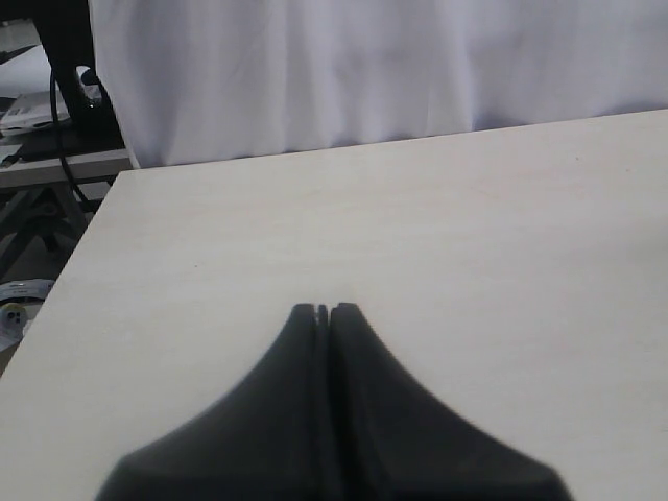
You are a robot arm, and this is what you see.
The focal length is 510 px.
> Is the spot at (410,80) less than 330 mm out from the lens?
No
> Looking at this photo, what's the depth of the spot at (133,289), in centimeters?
~47.4 cm
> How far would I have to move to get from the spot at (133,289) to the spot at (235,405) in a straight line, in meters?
~0.437 m
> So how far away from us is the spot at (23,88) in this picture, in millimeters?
~1261 mm
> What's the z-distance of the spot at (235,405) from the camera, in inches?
~2.8 in
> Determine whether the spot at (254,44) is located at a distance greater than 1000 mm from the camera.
No
